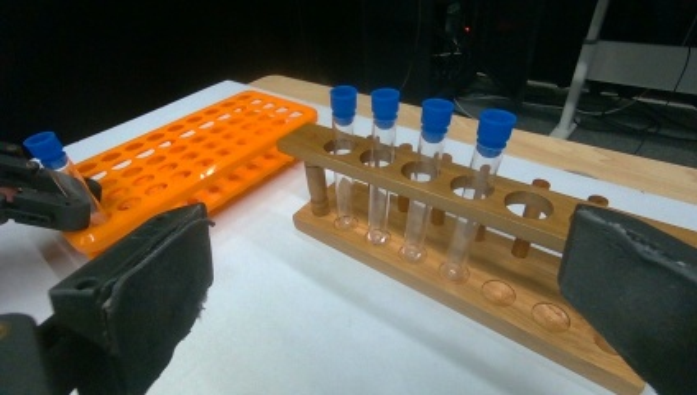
closest to lens, pixel <498, 32> or the wooden rack at pixel <495, 272>:
wooden rack at pixel <495, 272>
pixel <382, 162> depth estimate (cm):
22
camera range to pixel <405, 334> (cm):
22
estimated depth of pixel <32, 117> (cm):
92
additional distance pixel <558, 162> beyond pixel <627, 234> (cm):
31
distance between the wooden rack at pixel <495, 272> and pixel <436, 348> (cm):
6
sensor-to-pixel <436, 348> distance (cm):
21
